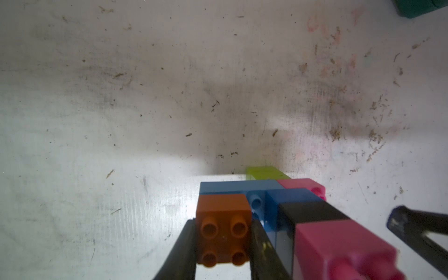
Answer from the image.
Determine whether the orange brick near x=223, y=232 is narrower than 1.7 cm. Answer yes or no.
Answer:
no
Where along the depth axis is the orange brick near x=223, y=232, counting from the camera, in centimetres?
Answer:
Around 8.6 cm.
